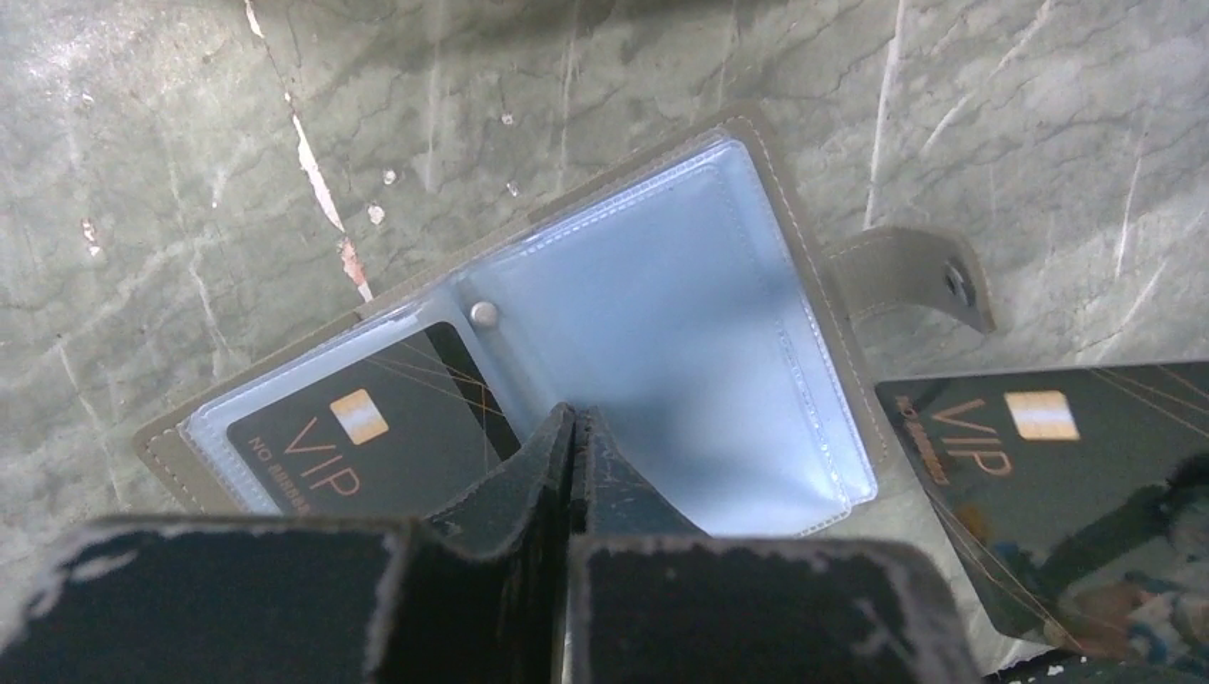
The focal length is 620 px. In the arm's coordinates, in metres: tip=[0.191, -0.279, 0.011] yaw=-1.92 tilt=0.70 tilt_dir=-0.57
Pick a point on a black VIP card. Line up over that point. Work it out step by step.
Black VIP card: at (384, 438)
Where the gripper would land: (574, 410)
Offset right in the image ≈ -0.044 m
Offset up in the image ≈ 0.000 m
Image right, in the arm's axes = (cos(yaw), sin(yaw)) = (cos(-1.92), sin(-1.92)) = (-0.342, -0.940)
Image up, in the arm's axes = (-sin(yaw), cos(yaw)) = (0.940, -0.342)
Move = offset right × image right + offset up × image up = -0.044 × (-0.342, -0.940) + 0.000 × (0.940, -0.342) = (0.015, 0.041) m
New position = tip + move = (0.191, -0.279) + (0.015, 0.041) = (0.206, -0.238) m
Length of the move = √(0.015² + 0.041²) = 0.044 m
Lined up already (within 0.02 m)? 0.044 ≥ 0.02, so no
